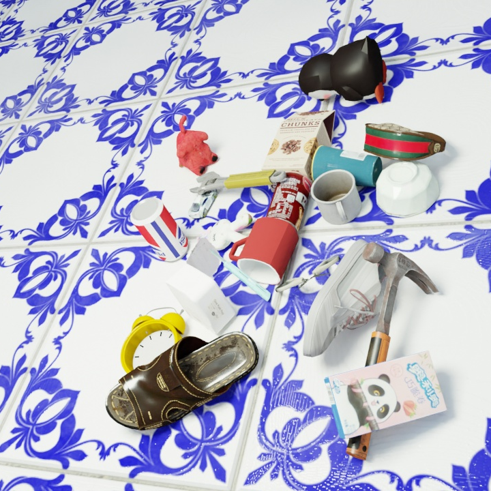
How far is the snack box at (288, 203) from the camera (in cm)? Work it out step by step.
Edges: (298, 173), (283, 220)
Physical size ≈ 9.5 cm
Size in the image = √((298 − 283)² + (220 − 173)²) = 49 px
Focal length ≈ 630 px
Depth = focal length × physical size / size in the image = 630 × 9.5 / 49 = 122.1 cm
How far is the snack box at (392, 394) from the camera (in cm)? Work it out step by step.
Edges: (332, 410), (438, 381)
Physical size ≈ 15.4 cm
Size in the image = √((438 − 332)² + (410 − 381)²) = 110 px
Depth = focal length × physical size / size in the image = 630 × 15.4 / 110 = 88.2 cm
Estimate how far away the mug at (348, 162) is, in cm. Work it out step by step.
Edges: (312, 161), (381, 171)
Physical size ≈ 13.6 cm
Size in the image = √((381 − 312)² + (171 − 161)²) = 70 px
Depth = focal length × physical size / size in the image = 630 × 13.6 / 70 = 122.4 cm
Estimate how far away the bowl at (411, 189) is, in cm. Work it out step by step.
Edges: (375, 188), (439, 188)
Physical size ≈ 11.8 cm
Size in the image = 439 − 375 = 64 px
Depth = focal length × physical size / size in the image = 630 × 11.8 / 64 = 116.2 cm
